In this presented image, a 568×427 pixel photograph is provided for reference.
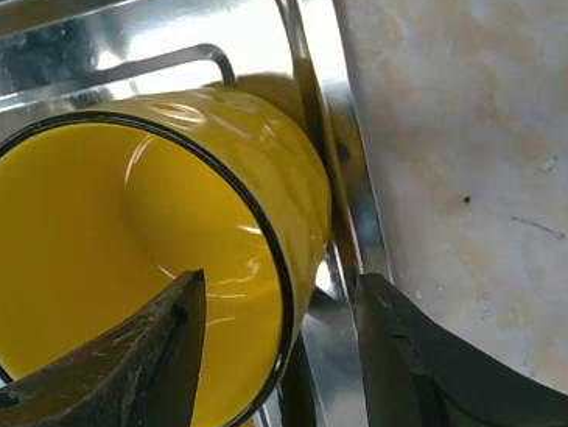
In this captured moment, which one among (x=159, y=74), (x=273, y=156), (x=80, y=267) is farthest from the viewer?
(x=159, y=74)

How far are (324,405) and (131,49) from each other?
0.15 metres

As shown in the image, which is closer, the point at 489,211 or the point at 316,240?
the point at 316,240

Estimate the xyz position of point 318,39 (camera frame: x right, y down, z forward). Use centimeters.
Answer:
(1.1, -5.8, 20.1)

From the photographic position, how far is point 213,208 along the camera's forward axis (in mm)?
220

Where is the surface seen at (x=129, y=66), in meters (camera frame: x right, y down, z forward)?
(-0.055, -0.053, 0.219)

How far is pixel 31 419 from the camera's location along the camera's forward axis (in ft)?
0.21

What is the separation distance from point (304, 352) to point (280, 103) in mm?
96

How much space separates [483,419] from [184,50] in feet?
0.58

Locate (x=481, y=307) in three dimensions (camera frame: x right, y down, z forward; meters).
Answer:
(0.071, 0.034, 0.219)

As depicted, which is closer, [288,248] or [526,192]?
[288,248]

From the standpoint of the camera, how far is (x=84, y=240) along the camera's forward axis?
0.20 m

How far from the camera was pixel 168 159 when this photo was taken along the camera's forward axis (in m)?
0.22

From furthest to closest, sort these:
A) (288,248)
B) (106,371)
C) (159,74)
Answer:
(159,74)
(288,248)
(106,371)

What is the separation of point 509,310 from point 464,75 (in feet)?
0.28

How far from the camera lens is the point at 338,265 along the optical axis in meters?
0.22

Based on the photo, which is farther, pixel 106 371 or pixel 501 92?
pixel 501 92

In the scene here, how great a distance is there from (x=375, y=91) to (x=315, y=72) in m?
0.02

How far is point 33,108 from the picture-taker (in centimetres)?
23.3

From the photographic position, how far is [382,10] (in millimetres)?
196

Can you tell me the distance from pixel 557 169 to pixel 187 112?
0.12 meters

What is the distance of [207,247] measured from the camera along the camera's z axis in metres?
0.23

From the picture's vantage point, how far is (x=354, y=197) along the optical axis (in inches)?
8.33
